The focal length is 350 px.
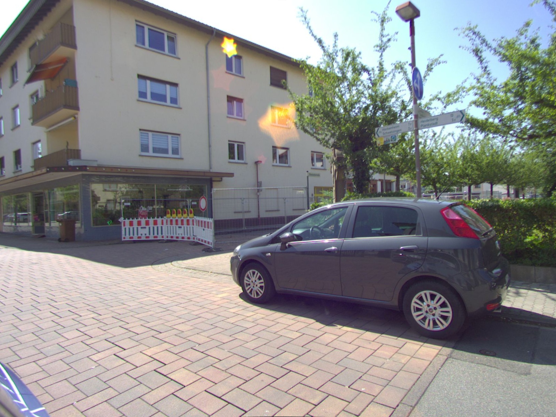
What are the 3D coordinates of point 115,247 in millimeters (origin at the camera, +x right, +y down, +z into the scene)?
(-6323, 1493, 13653)

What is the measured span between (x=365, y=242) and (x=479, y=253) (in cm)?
115

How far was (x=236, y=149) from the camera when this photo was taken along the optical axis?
22.9 metres

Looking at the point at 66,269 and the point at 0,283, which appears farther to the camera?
the point at 66,269

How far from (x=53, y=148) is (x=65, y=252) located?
10.2 metres

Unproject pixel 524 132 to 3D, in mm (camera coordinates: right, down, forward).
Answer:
(4716, -1407, 6549)

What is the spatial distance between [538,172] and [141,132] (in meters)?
30.6

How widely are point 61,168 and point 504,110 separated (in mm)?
16066

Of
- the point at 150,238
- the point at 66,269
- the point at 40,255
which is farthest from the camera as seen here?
the point at 150,238

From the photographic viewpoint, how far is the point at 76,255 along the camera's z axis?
11.1 m

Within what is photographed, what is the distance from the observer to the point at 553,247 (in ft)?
17.3

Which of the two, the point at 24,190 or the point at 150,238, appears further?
the point at 24,190

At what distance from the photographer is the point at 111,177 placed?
17424 millimetres

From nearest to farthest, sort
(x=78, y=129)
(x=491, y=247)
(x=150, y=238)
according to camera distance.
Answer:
(x=491, y=247)
(x=150, y=238)
(x=78, y=129)

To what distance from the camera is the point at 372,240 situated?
402 cm

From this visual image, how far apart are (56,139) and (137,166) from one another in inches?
223

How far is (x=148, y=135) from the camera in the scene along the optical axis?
19.0 metres

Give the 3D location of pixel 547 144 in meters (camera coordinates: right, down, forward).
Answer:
(25.26, -5.88, 31.99)

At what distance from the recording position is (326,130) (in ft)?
30.7

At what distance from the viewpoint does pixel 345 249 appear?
4.17m

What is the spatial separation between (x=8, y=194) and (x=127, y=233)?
13.5 m

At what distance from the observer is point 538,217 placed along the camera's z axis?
210 inches
